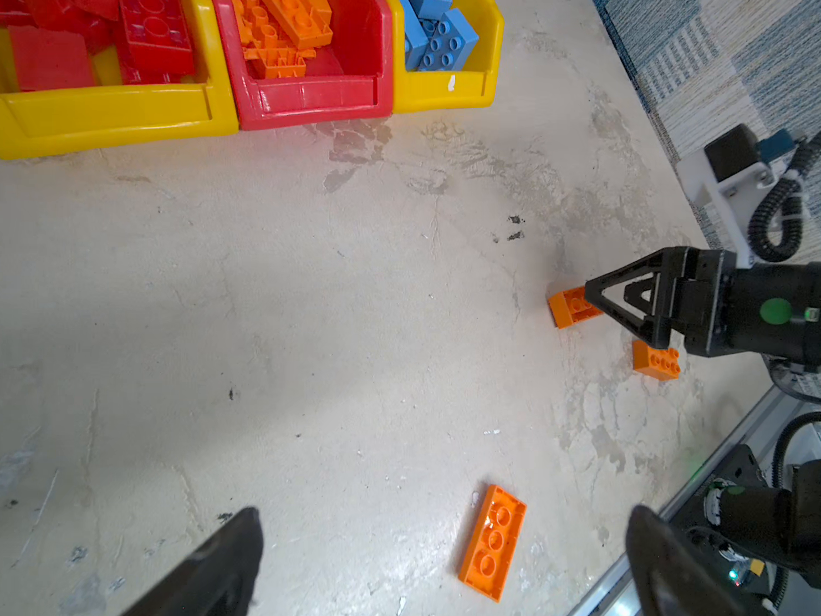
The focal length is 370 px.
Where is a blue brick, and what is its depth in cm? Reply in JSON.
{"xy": [454, 37], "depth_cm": 32.2}
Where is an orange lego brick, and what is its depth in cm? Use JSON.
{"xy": [491, 548], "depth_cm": 26.7}
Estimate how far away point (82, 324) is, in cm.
20.9
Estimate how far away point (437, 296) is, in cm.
31.6
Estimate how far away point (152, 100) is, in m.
0.215
